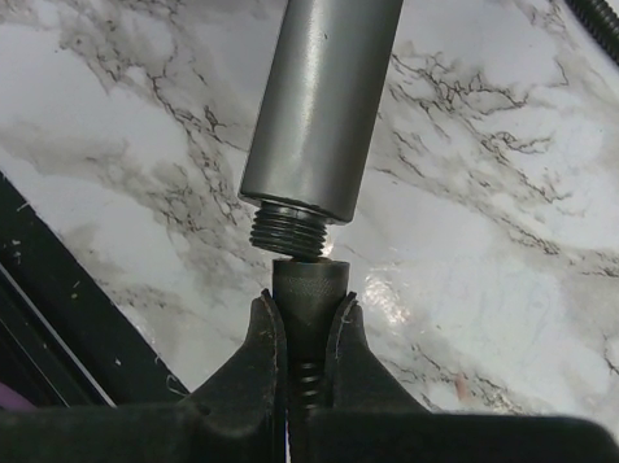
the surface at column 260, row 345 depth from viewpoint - 11 centimeters
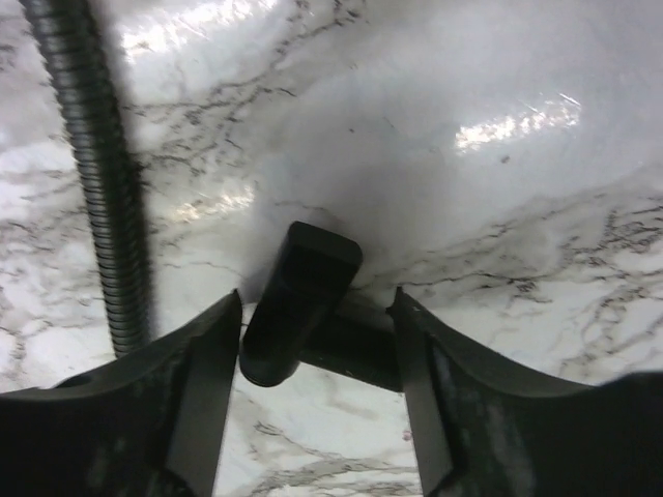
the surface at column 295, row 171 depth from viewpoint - 13 centimeters
